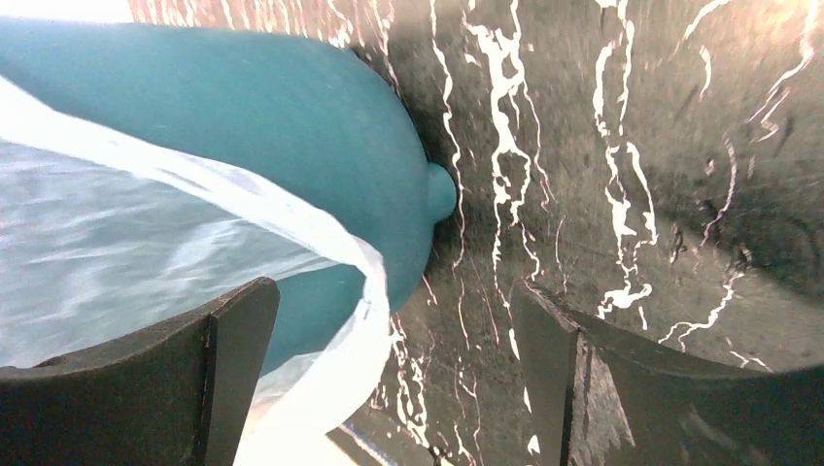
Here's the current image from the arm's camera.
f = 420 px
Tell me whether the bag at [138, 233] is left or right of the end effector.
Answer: Left.
